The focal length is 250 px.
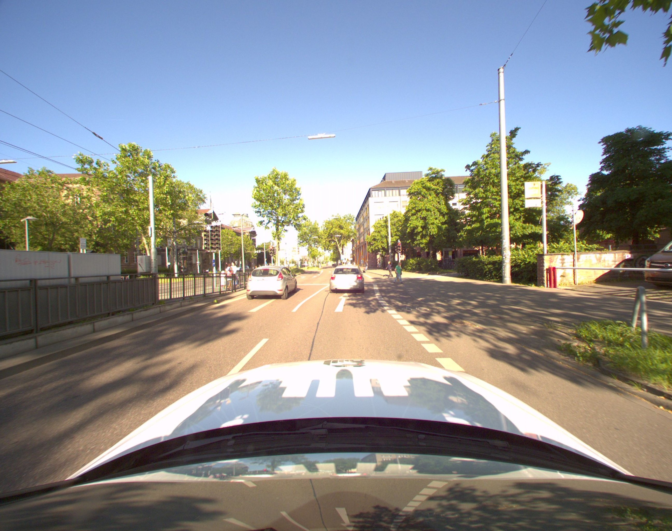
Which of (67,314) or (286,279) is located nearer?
(67,314)

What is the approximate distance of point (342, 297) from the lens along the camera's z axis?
1141 cm

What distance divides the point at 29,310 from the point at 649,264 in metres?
17.7

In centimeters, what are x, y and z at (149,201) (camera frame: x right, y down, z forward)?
(-585, -188, 771)

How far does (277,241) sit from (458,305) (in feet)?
73.7

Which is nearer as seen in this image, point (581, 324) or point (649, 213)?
point (581, 324)

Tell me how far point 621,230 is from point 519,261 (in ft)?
38.5

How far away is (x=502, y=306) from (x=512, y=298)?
1521 millimetres

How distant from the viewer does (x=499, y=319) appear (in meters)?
6.47

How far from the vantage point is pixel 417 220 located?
28.1 metres

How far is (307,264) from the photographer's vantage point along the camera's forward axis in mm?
65348

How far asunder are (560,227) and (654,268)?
23352 mm

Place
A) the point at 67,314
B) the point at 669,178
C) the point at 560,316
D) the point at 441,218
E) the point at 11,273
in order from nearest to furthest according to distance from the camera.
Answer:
the point at 11,273
the point at 67,314
the point at 560,316
the point at 669,178
the point at 441,218

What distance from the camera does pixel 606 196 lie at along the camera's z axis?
1905cm

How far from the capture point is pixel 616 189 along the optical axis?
61.0 ft

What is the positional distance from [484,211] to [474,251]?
57365 millimetres

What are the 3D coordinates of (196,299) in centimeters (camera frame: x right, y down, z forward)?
(-531, 131, 929)

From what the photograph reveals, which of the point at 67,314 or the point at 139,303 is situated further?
the point at 139,303

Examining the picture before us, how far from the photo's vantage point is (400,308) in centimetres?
856

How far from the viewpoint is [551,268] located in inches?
454

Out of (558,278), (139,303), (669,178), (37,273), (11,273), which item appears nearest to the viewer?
(11,273)

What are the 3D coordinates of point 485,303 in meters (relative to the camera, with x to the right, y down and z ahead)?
(4.94, 1.33, 8.58)

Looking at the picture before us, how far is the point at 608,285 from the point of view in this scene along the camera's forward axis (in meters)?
10.7
